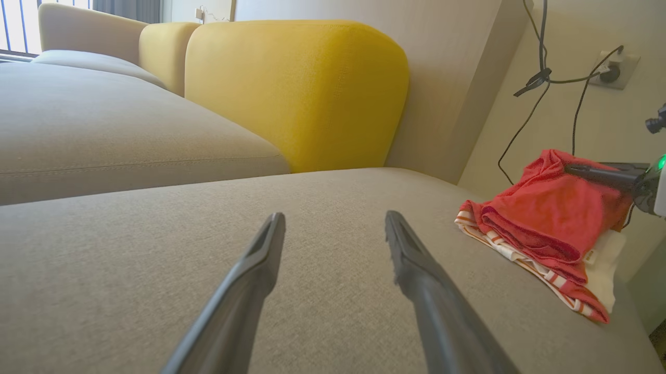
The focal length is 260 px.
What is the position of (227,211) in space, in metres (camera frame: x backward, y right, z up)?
(-0.243, -0.099, -0.030)

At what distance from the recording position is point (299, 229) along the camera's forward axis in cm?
23.8

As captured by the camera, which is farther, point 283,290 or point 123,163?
point 123,163

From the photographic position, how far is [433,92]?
0.705 m

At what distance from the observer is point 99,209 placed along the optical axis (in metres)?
0.209

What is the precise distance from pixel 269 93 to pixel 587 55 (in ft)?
2.713

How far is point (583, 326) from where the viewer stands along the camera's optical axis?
214 mm

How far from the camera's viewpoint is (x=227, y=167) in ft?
1.723

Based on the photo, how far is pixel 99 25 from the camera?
173.7 cm

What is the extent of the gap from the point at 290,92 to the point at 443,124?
42.3 centimetres

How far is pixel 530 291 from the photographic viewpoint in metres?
0.237

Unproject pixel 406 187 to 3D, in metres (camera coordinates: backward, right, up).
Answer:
(-0.448, 0.131, -0.012)

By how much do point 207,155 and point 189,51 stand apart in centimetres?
97.7

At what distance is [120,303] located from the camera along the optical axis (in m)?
0.133

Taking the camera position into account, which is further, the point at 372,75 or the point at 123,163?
the point at 372,75

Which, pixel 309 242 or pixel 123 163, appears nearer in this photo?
pixel 309 242

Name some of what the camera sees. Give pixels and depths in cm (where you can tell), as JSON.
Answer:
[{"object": "garment", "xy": [546, 224], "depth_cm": 29.6}, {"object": "yellow back cushion", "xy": [296, 89], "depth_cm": 66.1}, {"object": "socket", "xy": [614, 70]}]

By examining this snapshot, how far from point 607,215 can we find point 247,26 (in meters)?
1.002
